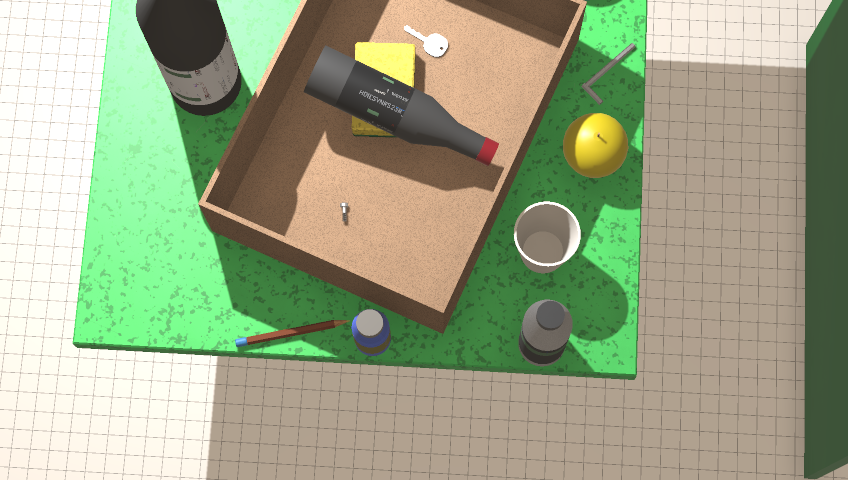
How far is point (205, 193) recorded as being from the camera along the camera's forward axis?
187.9cm

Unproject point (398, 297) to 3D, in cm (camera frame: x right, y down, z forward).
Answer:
(-2.8, 6.4, 187.2)

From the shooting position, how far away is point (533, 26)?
2.049m

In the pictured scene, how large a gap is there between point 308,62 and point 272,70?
0.128 m

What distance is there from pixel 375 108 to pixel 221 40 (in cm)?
19.4

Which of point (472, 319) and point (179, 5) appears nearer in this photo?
point (179, 5)

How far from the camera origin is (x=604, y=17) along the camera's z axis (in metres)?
2.054

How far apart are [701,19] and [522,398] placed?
731mm

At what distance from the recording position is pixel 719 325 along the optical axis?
2772 mm

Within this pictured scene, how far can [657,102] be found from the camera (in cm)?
286.8

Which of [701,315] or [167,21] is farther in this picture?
[701,315]

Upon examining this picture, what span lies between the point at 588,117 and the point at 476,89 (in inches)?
5.96

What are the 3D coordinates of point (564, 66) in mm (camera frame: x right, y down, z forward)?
(168, -207, 2012)

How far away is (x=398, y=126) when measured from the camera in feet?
6.358

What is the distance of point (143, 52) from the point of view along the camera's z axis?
80.63 inches

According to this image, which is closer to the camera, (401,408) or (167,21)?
(167,21)

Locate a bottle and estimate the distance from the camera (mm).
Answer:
(545, 332), 1815 mm

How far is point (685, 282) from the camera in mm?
2790
